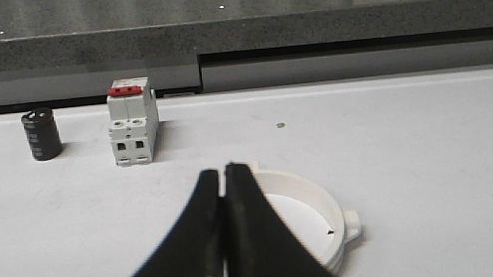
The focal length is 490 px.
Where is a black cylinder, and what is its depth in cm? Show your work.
Position in the image: (41, 131)
Edge pixels: (34, 109), (50, 158)
Size in the image = sqrt((50 - 34)**2 + (158 - 109)**2) = 52 px
True size ~ 5.2 cm
Depth = focal length * true size / size in the image = 490 * 5.2 / 52 = 49.0 cm
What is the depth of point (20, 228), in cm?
40.8
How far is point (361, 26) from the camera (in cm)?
54.7
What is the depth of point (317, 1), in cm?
57.3
